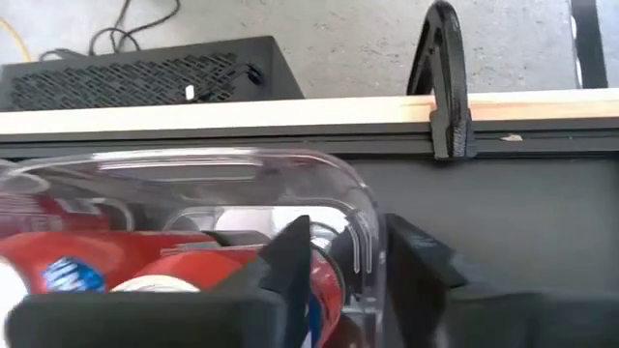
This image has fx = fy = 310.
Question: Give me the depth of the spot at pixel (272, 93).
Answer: 45.5 cm

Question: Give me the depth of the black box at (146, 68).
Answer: 50.0 cm

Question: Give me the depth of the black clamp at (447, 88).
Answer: 18.1 cm

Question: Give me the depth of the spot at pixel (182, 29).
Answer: 125.7 cm

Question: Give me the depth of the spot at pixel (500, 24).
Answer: 104.6 cm

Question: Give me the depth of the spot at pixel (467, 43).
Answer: 105.6 cm

